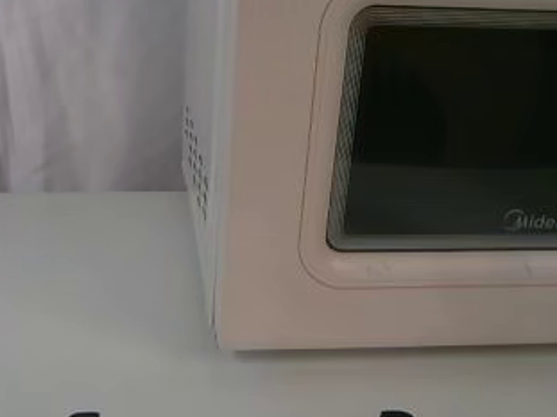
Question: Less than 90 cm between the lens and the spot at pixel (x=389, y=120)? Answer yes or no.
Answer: yes

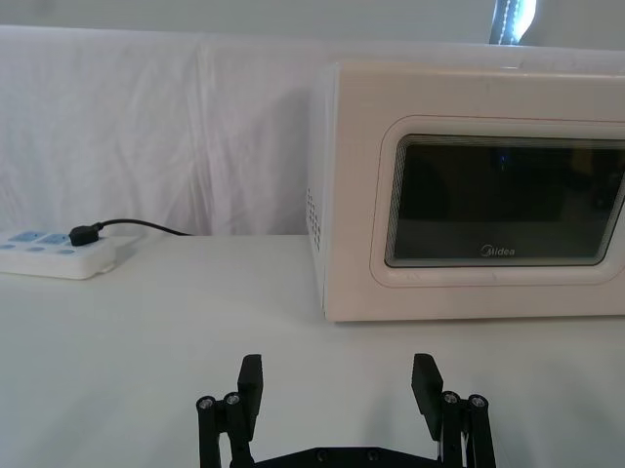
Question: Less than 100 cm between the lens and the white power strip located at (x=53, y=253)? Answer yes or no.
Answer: yes

